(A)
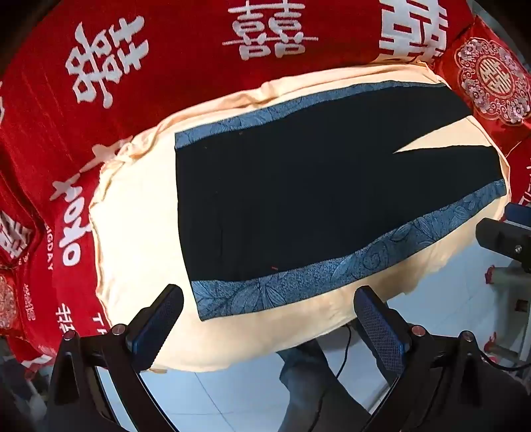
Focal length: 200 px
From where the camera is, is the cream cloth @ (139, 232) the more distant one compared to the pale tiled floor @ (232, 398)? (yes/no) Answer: No
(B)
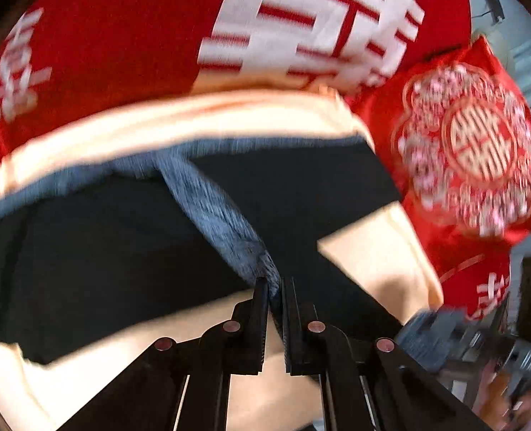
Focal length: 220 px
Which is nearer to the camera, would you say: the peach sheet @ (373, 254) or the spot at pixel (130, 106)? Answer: The spot at pixel (130, 106)
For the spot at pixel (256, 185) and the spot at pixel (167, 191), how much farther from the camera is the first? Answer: 40 mm
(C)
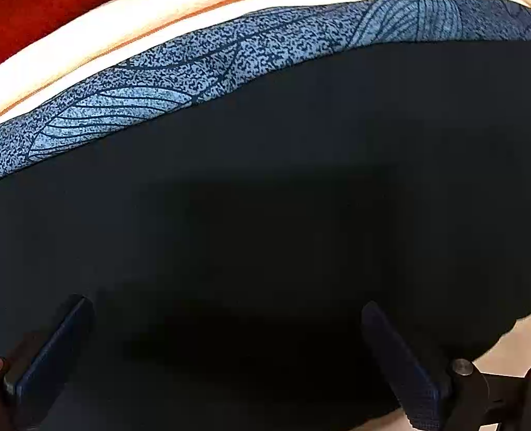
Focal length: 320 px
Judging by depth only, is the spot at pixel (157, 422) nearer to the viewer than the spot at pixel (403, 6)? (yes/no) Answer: Yes
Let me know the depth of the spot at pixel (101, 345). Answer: 145 mm
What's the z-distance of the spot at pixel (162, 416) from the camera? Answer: 140 mm
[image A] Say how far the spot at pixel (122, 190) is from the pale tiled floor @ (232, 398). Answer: 1042 mm
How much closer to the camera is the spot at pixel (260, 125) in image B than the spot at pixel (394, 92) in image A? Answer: 55 mm
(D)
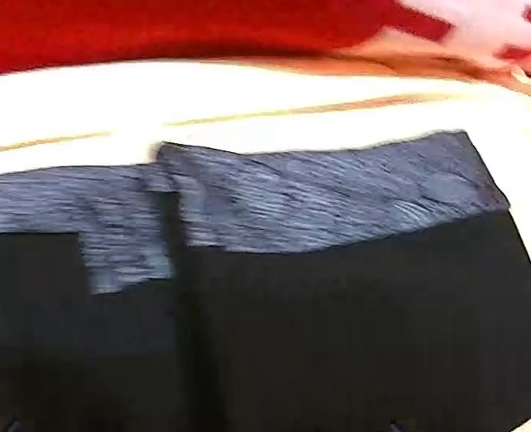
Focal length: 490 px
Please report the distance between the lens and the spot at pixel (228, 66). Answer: 277 mm
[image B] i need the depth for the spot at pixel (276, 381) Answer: 203 mm
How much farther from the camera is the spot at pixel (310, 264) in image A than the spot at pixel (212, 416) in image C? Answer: 154 mm
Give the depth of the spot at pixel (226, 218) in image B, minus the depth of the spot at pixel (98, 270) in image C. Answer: 31 mm
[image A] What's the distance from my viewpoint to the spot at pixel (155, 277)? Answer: 326 mm
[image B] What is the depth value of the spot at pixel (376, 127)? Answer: 337 mm
